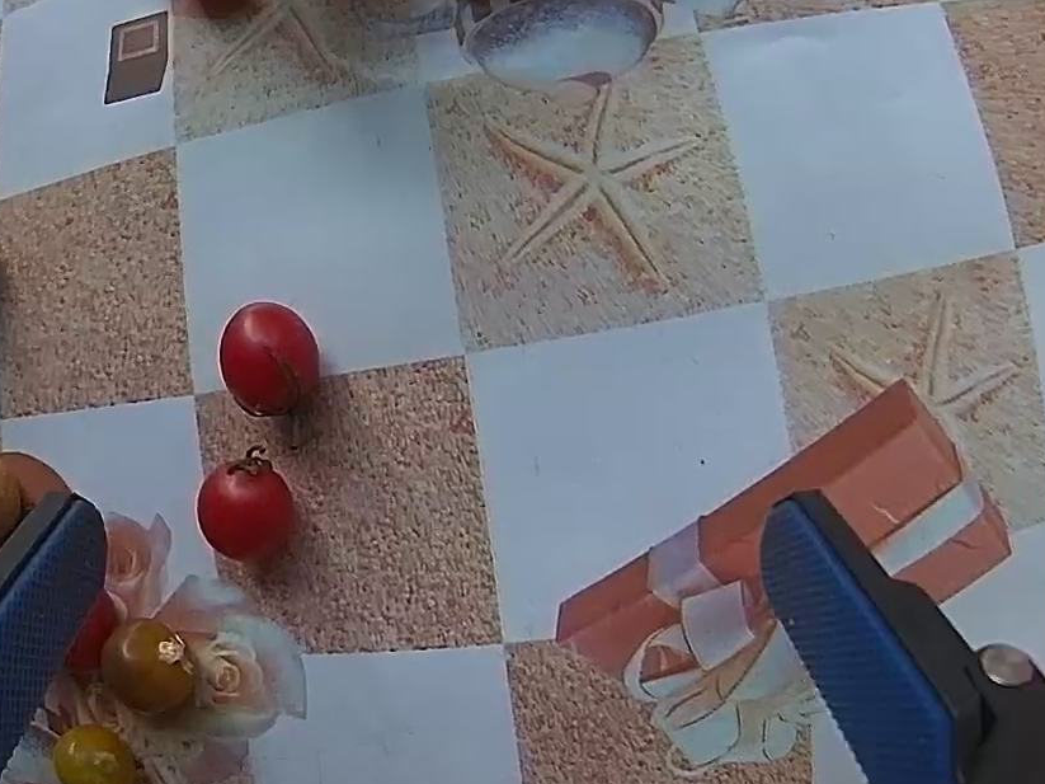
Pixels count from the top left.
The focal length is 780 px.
Input: Of the two upright gridlines in a rule-of-thirds overlay, which one, right or left, is closer to the red cherry tomato @ (269,364)?
1: right
2: left
Output: 2: left
Input: Were the photo reflected across its vertical midline, where would the red cherry tomato @ (269,364) end up, left or right?
1: left
2: right
Output: 2: right
